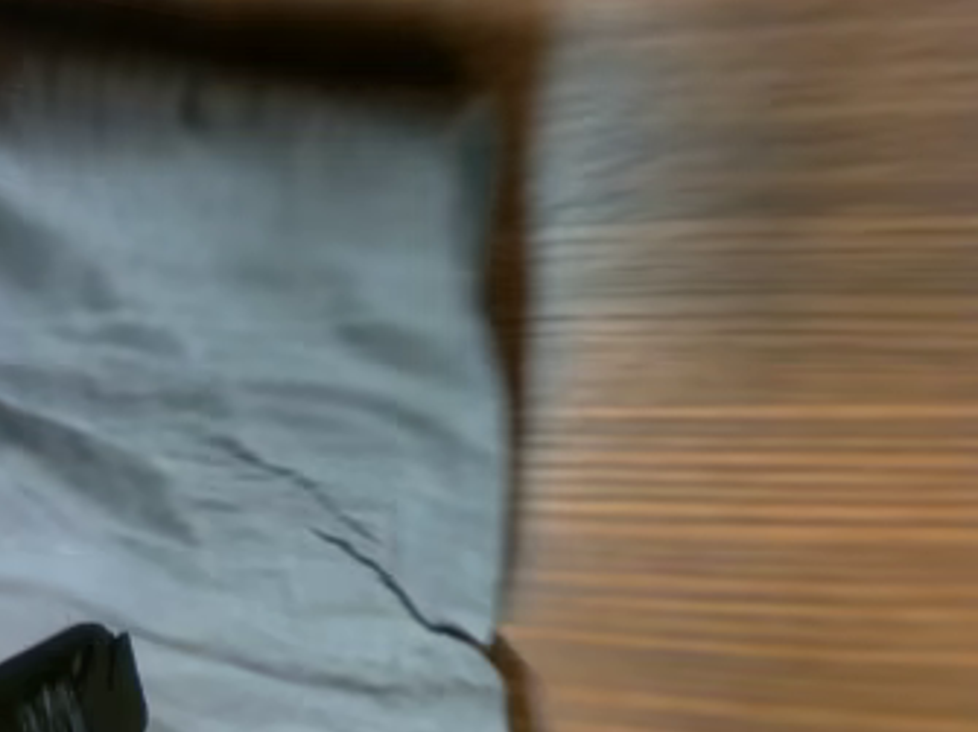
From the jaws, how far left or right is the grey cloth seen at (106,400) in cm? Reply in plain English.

It's 8.4 centimeters left.

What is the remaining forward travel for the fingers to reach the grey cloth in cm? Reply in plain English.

7.5 centimeters from the fingertips.

